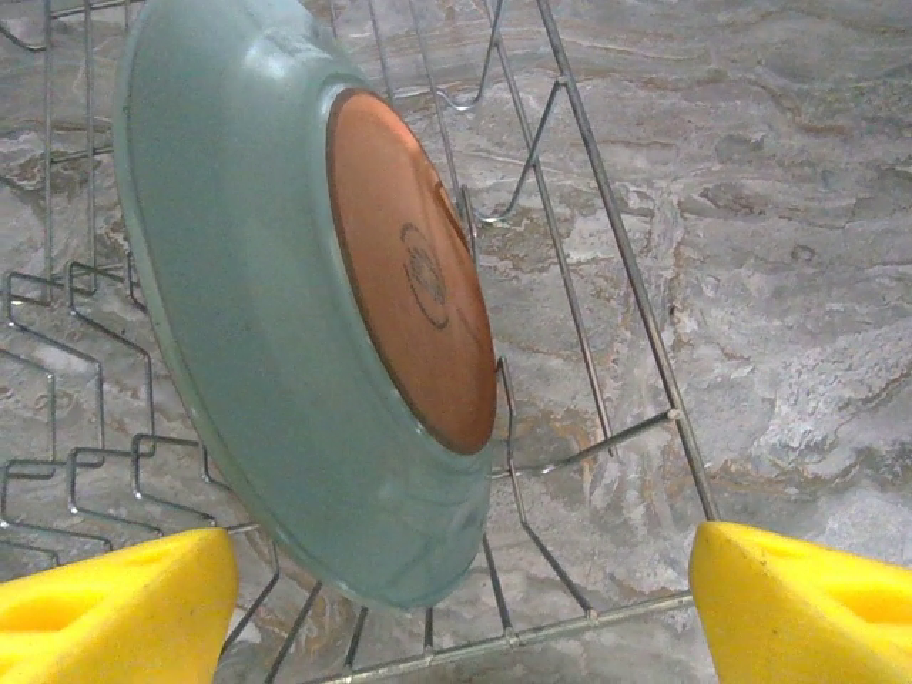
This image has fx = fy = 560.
Query: What is the projected distance from the fingertips to the dish rack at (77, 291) along the approach direction? I need it in millimetres. A rough figure will do.
Result: 238 mm
Query: What is the projected distance from the fingertips to the teal plate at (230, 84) along the approach direction? I need it in millimetres. A rough figure will do.
Result: 63 mm
Query: Which way should the end effector shift to line up with the dish rack, left or right?
Result: left
